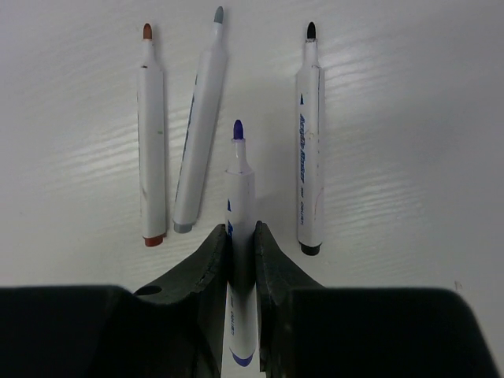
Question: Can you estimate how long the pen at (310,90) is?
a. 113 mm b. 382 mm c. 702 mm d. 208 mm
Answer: a.

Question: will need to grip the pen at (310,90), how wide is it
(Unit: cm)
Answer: 1.3 cm

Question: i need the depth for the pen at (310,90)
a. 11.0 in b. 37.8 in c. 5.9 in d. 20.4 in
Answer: c.

